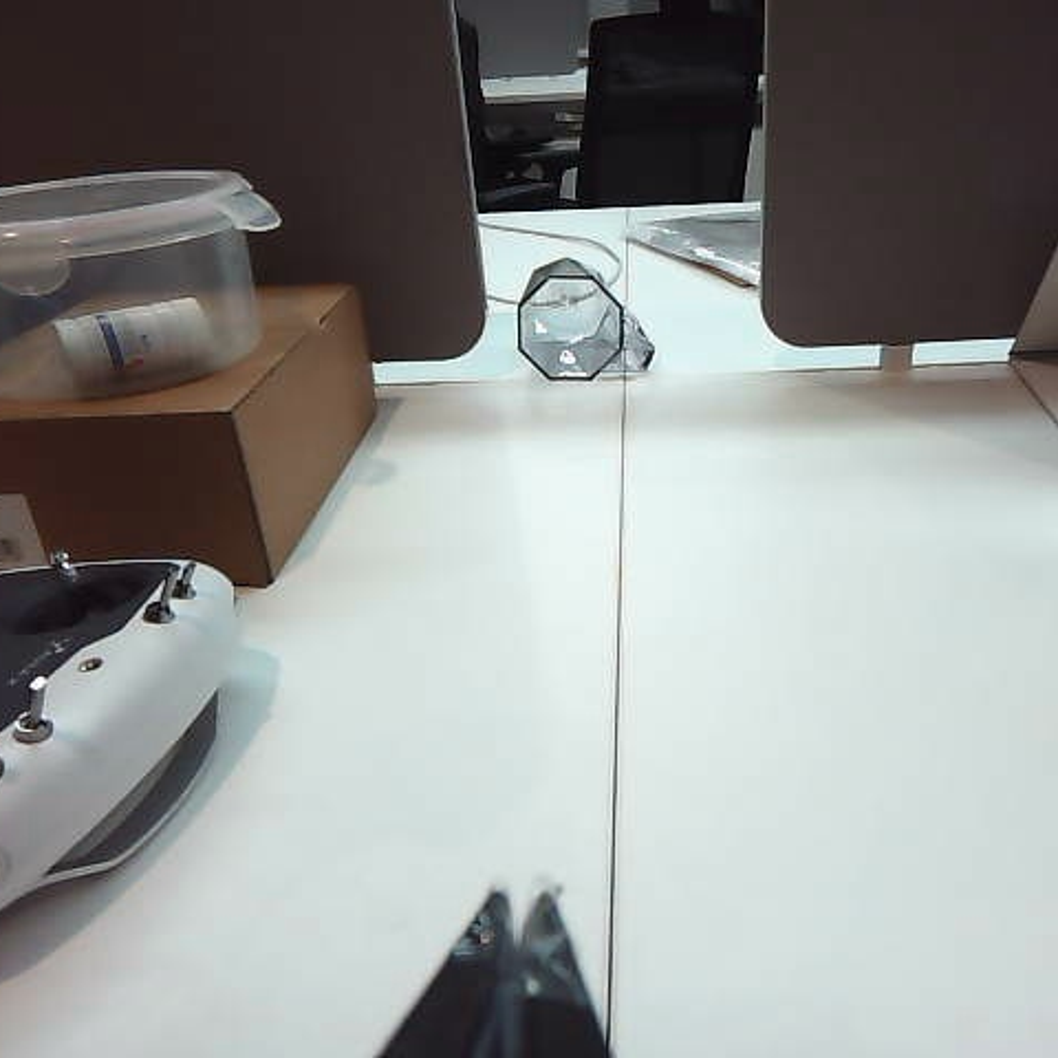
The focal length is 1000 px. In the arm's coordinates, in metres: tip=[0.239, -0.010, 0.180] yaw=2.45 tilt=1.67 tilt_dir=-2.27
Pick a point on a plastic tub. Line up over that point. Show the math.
Plastic tub: pixel (106, 274)
Where the gripper would land: below the picture
Offset right in the picture ≈ -0.221 m
Offset up in the picture ≈ 0.387 m
Picture right, in the arm's axes = (cos(yaw), sin(yaw)) = (cos(2.45), sin(2.45)) = (-0.770, 0.638)
Picture up, in the arm's axes = (-sin(yaw), cos(yaw)) = (-0.638, -0.770)
Move = offset right × picture right + offset up × picture up = -0.221 × (-0.770, 0.638) + 0.387 × (-0.638, -0.770) = (-0.077, -0.439) m
New position = tip + move = (0.239, -0.010) + (-0.077, -0.439) = (0.162, -0.449) m
Distance to move = √((-0.077)² + (-0.439)²) = 0.446 m
Lined up already (within 0.02 m)? 0.446 ≥ 0.02, so no
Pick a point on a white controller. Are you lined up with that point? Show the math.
White controller: pixel (29, 730)
Where the gripper would land: below the picture
Offset right in the picture ≈ -0.164 m
Offset up in the picture ≈ 0.172 m
Picture right, in the arm's axes = (cos(yaw), sin(yaw)) = (cos(2.45), sin(2.45)) = (-0.770, 0.638)
Picture up, in the arm's axes = (-sin(yaw), cos(yaw)) = (-0.638, -0.770)
Move = offset right × picture right + offset up × picture up = -0.164 × (-0.770, 0.638) + 0.172 × (-0.638, -0.770) = (0.017, -0.237) m
New position = tip + move = (0.239, -0.010) + (0.017, -0.237) = (0.256, -0.247) m
Distance to move = √(0.017² + (-0.237)²) = 0.238 m
Lined up (within 0.02 m)? 0.238 ≥ 0.02, so no
